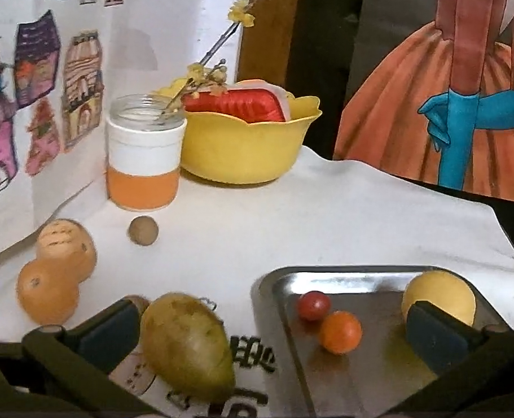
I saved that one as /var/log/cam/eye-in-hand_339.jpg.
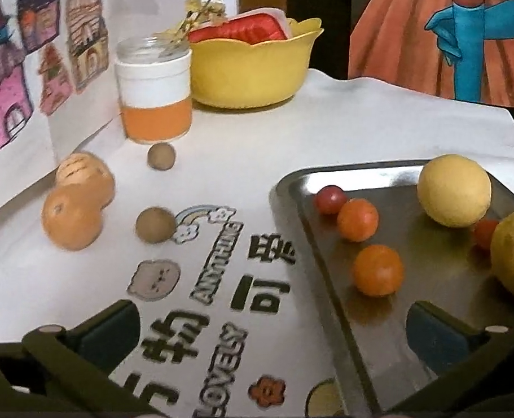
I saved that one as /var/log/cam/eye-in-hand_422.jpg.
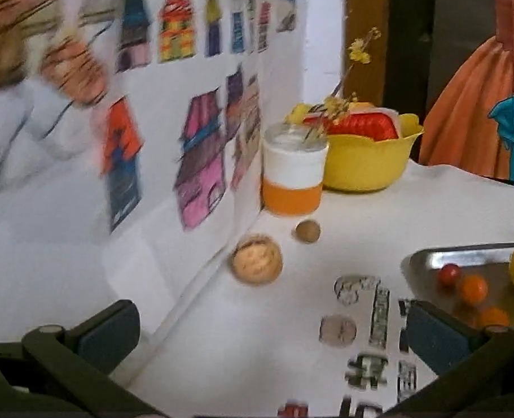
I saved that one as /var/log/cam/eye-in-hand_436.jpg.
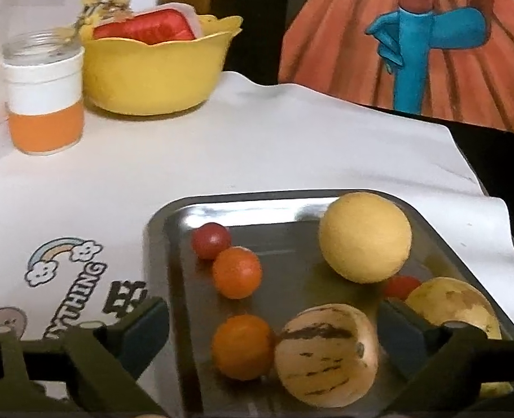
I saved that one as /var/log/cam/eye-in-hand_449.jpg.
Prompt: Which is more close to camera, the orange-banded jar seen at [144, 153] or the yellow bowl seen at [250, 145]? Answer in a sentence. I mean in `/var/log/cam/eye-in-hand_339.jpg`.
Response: Between the orange-banded jar seen at [144, 153] and the yellow bowl seen at [250, 145], the one more in the foreground is the orange-banded jar.

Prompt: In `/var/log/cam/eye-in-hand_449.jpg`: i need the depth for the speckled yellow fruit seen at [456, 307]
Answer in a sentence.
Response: Seen from the camera, the speckled yellow fruit seen at [456, 307] lies at a depth of 7.0 inches.

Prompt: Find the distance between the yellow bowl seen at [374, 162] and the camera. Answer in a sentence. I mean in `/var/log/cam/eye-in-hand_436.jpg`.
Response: Measured from the camera, the yellow bowl seen at [374, 162] is 22.2 inches away.

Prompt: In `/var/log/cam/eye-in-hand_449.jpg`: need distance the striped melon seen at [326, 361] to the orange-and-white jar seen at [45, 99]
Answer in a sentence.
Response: The striped melon seen at [326, 361] and the orange-and-white jar seen at [45, 99] sit about 12.8 inches from each other.

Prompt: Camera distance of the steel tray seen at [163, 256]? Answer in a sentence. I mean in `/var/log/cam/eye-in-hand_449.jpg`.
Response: The camera sees the steel tray seen at [163, 256] at a depth of 9.9 inches.

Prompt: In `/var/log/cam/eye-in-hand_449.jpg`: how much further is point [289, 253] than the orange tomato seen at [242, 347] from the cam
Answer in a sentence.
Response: Point [289, 253] is farther from the camera than the orange tomato seen at [242, 347] by 3.8 inches.

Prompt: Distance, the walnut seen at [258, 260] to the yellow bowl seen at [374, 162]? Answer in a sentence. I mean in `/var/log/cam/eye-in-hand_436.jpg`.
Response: The distance of the walnut seen at [258, 260] from the yellow bowl seen at [374, 162] is about 10.3 inches.

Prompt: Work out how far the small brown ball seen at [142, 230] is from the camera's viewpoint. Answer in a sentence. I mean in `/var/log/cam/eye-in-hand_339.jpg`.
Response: The depth of the small brown ball seen at [142, 230] is 14.6 inches.

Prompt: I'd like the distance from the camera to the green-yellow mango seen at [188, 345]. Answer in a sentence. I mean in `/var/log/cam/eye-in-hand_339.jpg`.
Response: The picture puts the green-yellow mango seen at [188, 345] at a depth of 8.7 inches.

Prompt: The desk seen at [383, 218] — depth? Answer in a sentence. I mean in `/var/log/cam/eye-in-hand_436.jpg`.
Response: Seen from the camera, the desk seen at [383, 218] lies at a depth of 21.6 inches.

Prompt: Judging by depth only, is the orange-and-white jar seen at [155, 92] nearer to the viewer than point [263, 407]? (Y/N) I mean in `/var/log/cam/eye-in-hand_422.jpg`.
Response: N.

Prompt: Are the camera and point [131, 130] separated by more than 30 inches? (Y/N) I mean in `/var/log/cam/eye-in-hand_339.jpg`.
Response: N.

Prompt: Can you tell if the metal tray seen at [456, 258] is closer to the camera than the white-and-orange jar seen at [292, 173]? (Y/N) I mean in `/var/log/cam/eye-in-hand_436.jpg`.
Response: Y.

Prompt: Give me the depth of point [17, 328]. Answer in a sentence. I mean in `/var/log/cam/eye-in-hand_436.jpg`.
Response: Point [17, 328] lies at roughly 7.3 inches from the camera.

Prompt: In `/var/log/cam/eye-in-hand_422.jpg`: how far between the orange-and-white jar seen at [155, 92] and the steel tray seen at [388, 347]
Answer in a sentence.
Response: The Euclidean distance from the orange-and-white jar seen at [155, 92] to the steel tray seen at [388, 347] measures 12.9 inches.

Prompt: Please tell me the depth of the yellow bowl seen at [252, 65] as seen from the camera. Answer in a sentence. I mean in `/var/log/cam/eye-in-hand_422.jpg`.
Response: Seen from the camera, the yellow bowl seen at [252, 65] lies at a depth of 17.9 inches.

